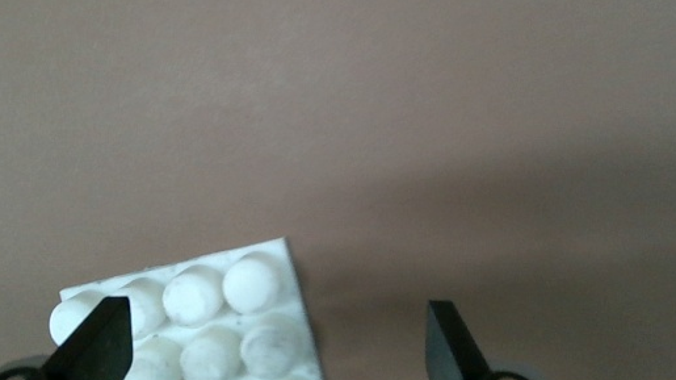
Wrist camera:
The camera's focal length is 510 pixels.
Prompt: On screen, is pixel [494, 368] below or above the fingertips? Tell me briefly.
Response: In the image, pixel [494, 368] is below the fingertips.

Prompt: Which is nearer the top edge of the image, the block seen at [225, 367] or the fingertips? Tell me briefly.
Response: The fingertips are closer to the top edge than the block seen at [225, 367].

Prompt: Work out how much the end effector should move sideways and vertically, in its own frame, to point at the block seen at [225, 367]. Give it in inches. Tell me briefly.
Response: Shift 1.3 inches to the left and 2.6 inches down.

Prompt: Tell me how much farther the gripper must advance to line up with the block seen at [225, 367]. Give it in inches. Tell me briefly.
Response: Roughly 3.0 inches ahead of the tips.

